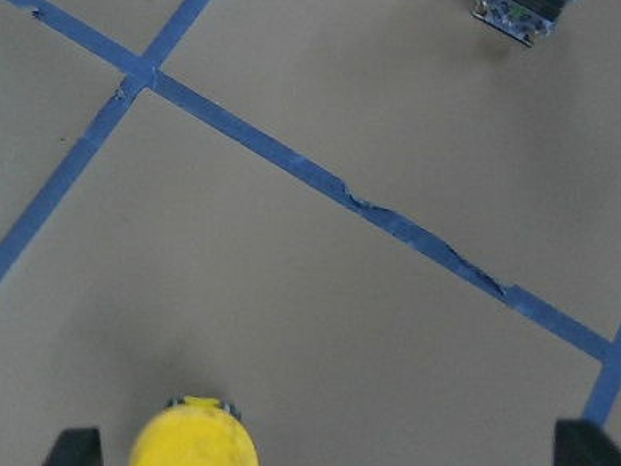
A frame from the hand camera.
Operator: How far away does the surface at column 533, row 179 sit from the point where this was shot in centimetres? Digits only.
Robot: 33.4
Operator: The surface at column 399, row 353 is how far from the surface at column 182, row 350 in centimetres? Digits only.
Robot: 8.9
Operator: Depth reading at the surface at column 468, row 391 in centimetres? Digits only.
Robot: 31.1
